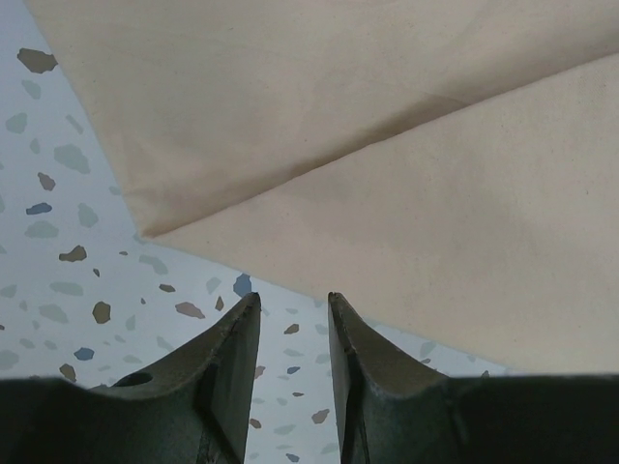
For this image, determine the depth of the spot at (1, 354).
27.6 cm
How far does the camera sit from the spot at (397, 292)?
25.2 cm
I'd like to know the distance between the spot at (382, 184) and the spot at (552, 72).
10.1 cm
Could you estimate how far the spot at (195, 279) is from the camera?
24.7 cm
What's the camera depth reading for the spot at (384, 137)?
20.5 cm
